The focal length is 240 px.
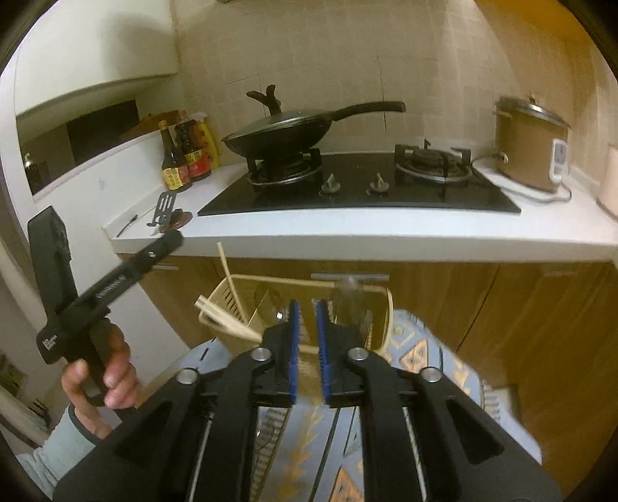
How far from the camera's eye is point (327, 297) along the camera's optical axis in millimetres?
235

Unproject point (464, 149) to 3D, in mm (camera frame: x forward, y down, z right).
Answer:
(499, -276, 426)

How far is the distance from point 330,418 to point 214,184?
0.733m

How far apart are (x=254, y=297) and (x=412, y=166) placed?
501 millimetres

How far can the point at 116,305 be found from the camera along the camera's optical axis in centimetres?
56.1

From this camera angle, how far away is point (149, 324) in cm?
69.6

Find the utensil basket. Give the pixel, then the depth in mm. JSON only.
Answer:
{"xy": [381, 309], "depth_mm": 213}

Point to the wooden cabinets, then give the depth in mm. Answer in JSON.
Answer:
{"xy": [502, 309], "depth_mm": 397}

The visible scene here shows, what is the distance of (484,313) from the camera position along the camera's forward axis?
1.369 feet

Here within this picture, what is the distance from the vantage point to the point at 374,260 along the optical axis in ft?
1.269

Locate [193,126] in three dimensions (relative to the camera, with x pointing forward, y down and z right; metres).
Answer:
(0.739, -0.475, -0.435)

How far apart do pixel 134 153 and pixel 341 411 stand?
0.906 m

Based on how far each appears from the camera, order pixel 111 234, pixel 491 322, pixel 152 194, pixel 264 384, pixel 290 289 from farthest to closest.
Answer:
1. pixel 152 194
2. pixel 111 234
3. pixel 491 322
4. pixel 290 289
5. pixel 264 384

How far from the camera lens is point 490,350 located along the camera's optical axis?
0.487 m

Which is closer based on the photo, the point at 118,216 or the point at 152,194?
the point at 118,216

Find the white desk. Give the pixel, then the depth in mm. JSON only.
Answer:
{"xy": [348, 238], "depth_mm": 361}

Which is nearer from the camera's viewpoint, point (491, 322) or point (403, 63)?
point (491, 322)

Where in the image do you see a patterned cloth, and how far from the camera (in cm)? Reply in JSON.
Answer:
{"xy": [417, 348], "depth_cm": 29.0}

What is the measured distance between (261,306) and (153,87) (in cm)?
118.6

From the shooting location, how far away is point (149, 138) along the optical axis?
656 mm

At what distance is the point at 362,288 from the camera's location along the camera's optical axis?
211 millimetres

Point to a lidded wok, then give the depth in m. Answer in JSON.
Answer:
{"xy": [278, 133], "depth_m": 0.477}
